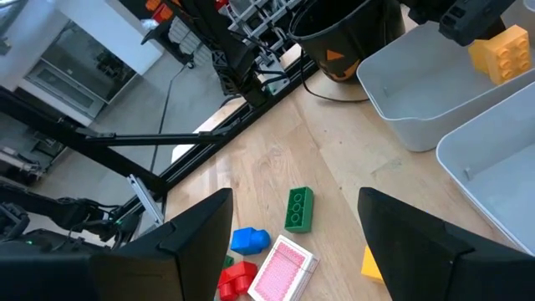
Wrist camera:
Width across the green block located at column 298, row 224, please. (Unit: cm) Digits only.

3.6

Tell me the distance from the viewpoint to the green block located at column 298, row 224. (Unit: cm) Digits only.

38.2

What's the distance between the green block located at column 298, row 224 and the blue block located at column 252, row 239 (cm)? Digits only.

7.6

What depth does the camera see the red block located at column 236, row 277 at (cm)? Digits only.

38.4

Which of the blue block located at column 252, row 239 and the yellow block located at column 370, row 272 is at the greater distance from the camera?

blue block

